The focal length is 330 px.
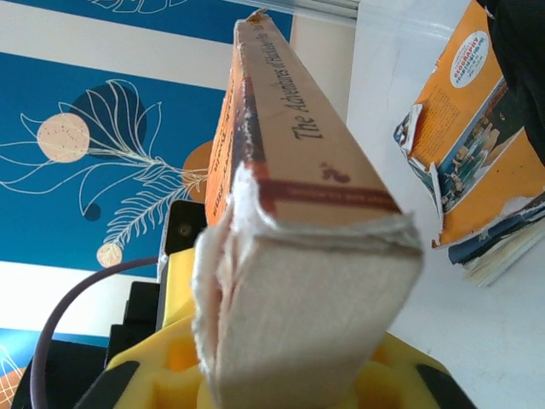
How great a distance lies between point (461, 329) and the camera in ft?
0.92

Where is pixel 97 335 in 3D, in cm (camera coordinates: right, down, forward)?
(-34.2, 26.2, 65.7)

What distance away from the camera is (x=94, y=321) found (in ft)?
2.16

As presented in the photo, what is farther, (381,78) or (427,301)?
(381,78)

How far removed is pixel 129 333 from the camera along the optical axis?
0.17 metres

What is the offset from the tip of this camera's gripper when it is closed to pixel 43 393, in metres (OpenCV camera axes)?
(-0.135, 0.078, 0.101)

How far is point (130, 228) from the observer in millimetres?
674

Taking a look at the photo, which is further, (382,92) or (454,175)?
(382,92)

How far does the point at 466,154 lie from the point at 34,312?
76.5 centimetres

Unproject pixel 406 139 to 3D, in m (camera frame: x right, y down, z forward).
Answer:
(0.159, -0.074, 0.386)

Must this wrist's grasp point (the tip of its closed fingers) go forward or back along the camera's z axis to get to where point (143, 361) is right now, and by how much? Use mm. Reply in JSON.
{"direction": "back", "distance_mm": 30}

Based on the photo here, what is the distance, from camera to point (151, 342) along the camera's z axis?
0.233 feet

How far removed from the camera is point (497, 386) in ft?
0.79

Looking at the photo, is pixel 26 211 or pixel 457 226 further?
pixel 26 211

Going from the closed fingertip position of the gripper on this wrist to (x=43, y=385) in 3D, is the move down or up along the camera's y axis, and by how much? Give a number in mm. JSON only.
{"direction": "down", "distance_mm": 75}

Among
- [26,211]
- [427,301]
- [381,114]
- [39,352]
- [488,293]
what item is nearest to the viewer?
[39,352]

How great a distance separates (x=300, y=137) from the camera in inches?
2.57

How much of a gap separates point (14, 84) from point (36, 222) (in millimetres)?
281

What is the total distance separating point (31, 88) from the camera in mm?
667

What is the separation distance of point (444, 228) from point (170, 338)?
286mm

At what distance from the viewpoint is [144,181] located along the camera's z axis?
2.240ft

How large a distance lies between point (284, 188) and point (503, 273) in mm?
268

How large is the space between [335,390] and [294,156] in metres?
0.04

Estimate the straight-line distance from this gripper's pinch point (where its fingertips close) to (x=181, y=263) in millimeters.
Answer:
64

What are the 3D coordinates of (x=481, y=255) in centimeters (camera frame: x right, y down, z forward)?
(16.1, 4.0, 25.2)

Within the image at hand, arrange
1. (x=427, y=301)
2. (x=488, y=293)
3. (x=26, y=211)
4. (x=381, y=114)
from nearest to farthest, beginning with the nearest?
(x=488, y=293), (x=427, y=301), (x=381, y=114), (x=26, y=211)

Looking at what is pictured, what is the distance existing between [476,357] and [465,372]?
0.063 feet
